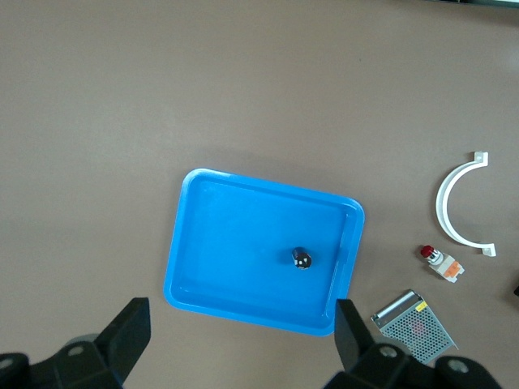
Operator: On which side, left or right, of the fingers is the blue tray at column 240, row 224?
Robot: left
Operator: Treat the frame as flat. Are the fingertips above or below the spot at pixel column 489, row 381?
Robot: above
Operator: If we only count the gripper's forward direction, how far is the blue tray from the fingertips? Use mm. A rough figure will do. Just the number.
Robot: 431
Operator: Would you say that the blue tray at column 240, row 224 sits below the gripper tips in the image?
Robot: no
